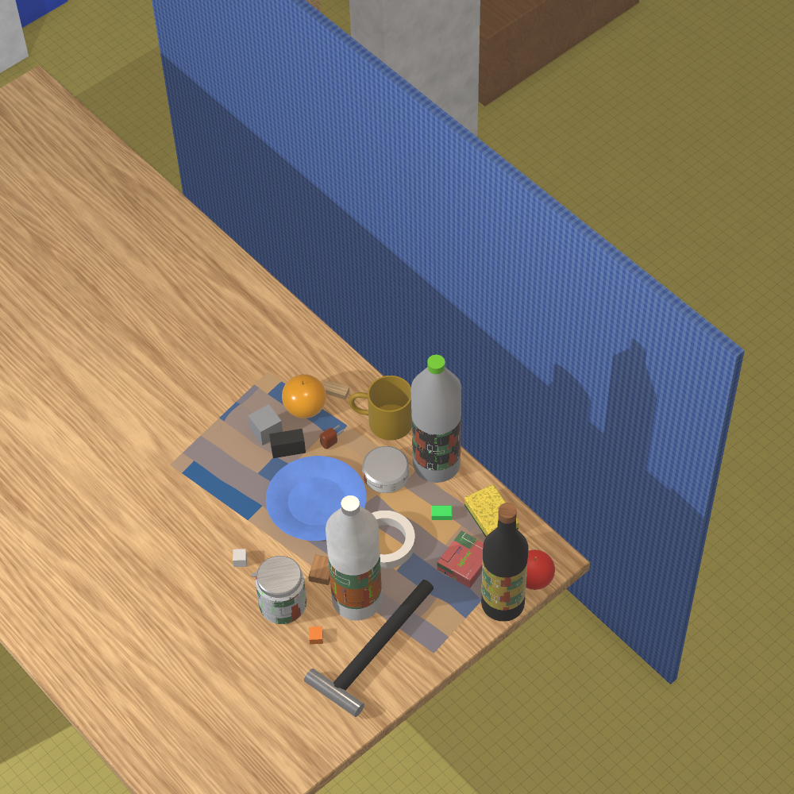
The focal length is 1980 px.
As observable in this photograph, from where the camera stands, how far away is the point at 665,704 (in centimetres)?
428.3

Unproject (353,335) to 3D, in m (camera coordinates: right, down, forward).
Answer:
(-0.100, -0.142, 4.577)

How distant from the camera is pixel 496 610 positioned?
3409 mm

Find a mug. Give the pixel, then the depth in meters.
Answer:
[387,407], 3.701 meters

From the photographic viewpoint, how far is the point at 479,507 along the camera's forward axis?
3.542 metres

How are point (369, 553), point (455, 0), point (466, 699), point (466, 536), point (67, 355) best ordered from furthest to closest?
point (455, 0) → point (466, 699) → point (67, 355) → point (466, 536) → point (369, 553)

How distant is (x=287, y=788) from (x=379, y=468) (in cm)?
62.7

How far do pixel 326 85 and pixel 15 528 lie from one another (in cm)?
109.0

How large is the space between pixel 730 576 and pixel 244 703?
59.31 inches

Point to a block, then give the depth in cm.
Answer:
(240,557), 349.6 cm

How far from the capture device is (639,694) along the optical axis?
429.8 centimetres

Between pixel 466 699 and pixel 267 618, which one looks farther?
pixel 466 699

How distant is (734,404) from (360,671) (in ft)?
5.540

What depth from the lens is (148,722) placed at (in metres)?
3.338

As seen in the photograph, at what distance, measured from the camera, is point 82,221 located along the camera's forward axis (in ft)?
13.086

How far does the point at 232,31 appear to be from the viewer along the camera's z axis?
13.623 ft

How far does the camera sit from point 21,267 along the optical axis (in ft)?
12.866

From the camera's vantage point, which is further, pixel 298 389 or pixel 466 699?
pixel 466 699

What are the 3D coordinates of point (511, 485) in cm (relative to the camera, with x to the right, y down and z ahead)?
(25.3, 19.5, 436.5)
